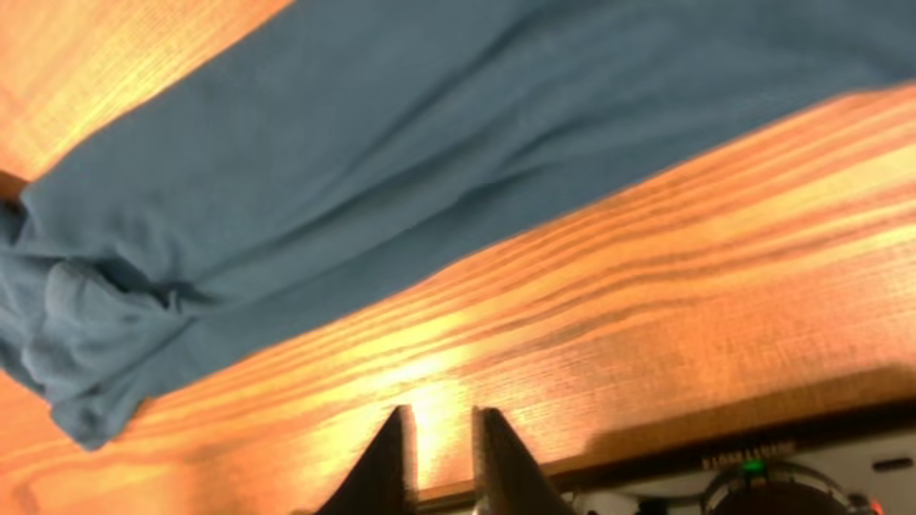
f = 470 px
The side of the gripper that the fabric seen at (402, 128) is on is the left.
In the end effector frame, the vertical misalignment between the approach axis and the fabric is 1.1 inches up.
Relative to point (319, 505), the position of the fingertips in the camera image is higher.
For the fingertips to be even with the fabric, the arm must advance 7.9 inches.
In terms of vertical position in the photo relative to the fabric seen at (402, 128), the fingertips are further down.
